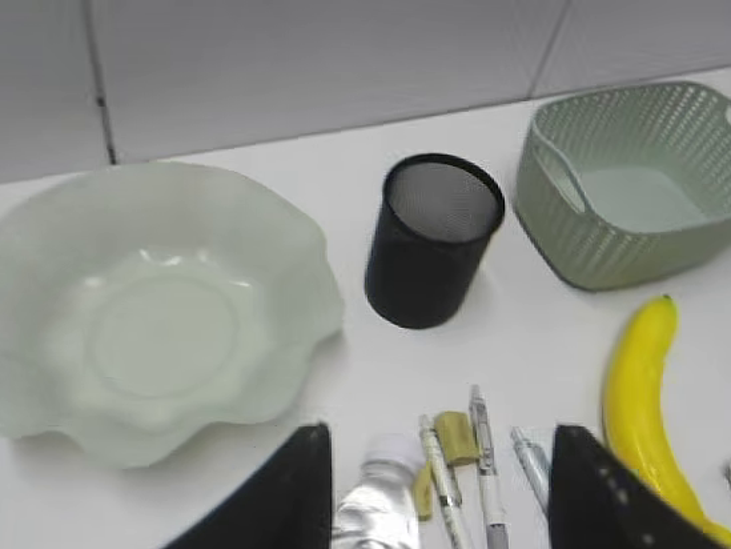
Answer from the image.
Q1. Homework: in the wrist camera image, how far above or below the gripper axis is the bottle at <374, 547>?
A1. Down by 160 mm.

Q2. would 310 mm of forward travel leave the gripper short of the bottle at <374, 547>
Return a boolean.
A2. False

Q3. Operator check: the bottle at <374, 547> left or right of TCP?
A3. Left.

